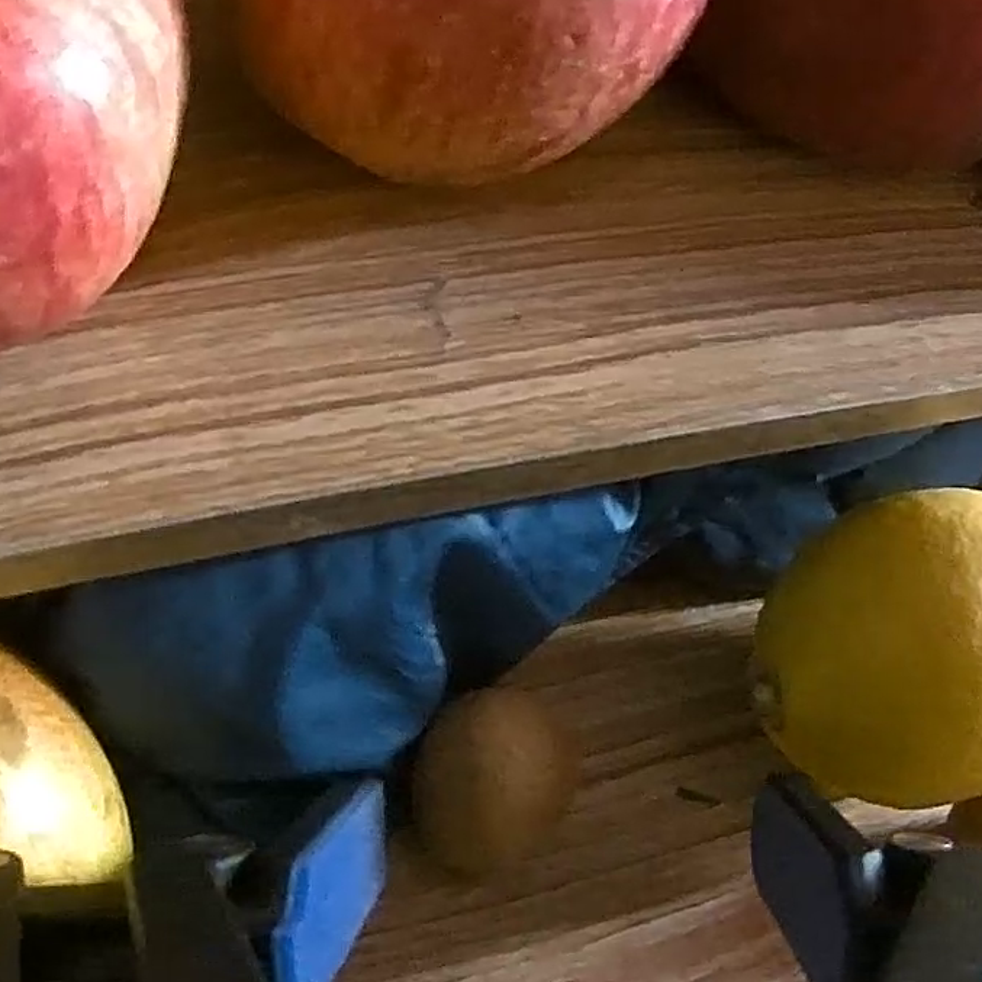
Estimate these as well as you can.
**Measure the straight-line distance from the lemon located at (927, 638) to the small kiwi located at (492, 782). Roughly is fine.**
The distance is about 7 cm.

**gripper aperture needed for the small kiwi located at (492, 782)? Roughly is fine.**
roughly 3 cm

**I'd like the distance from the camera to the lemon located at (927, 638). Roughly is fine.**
Close to 16 cm.

